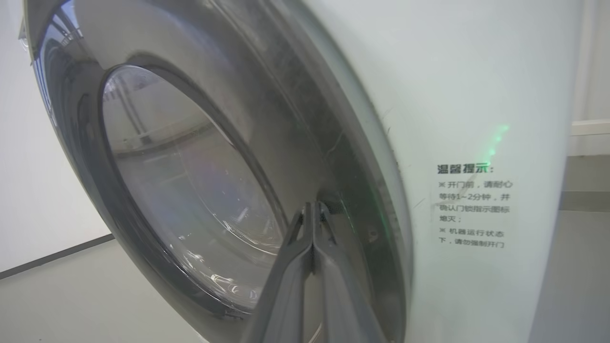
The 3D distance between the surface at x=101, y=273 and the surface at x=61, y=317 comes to 20.8cm.
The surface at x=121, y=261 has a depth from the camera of 100.1cm.
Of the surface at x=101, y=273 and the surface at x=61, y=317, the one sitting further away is the surface at x=101, y=273.
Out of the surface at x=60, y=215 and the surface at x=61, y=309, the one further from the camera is the surface at x=60, y=215.
